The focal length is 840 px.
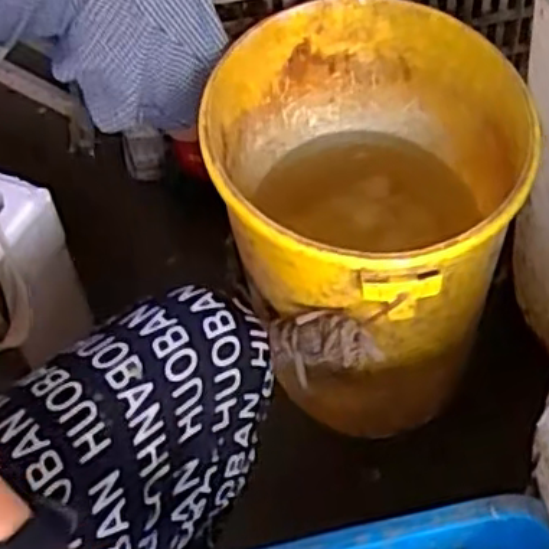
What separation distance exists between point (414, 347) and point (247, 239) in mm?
183

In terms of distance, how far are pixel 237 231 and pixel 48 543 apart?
0.389 m

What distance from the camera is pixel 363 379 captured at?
2.687 feet

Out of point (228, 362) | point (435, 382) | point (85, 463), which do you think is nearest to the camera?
point (85, 463)

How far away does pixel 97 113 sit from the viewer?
923mm

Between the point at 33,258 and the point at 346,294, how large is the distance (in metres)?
0.340

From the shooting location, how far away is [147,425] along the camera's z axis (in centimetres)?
52.5

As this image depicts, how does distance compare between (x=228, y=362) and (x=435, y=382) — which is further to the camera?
(x=435, y=382)

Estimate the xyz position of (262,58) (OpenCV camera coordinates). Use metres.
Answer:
(-0.012, -0.226, 0.864)

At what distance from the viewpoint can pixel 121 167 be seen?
1191 millimetres

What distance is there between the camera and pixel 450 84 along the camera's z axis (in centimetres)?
86.1

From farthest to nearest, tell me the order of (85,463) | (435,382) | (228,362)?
1. (435,382)
2. (228,362)
3. (85,463)

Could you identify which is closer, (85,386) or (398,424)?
(85,386)

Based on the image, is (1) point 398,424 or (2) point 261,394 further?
(1) point 398,424

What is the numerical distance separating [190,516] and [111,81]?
49.9 centimetres

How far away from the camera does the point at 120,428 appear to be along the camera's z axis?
0.520 metres

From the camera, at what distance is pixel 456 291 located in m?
0.715

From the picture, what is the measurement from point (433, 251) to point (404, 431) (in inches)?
12.63

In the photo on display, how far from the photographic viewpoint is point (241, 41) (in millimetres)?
827

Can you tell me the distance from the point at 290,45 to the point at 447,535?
1.751 ft

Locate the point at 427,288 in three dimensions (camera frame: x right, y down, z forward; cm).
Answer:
(12.0, 1.1, 65.1)

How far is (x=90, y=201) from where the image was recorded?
3.883 feet

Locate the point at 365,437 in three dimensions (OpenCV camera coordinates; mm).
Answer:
(99, 174, 914)
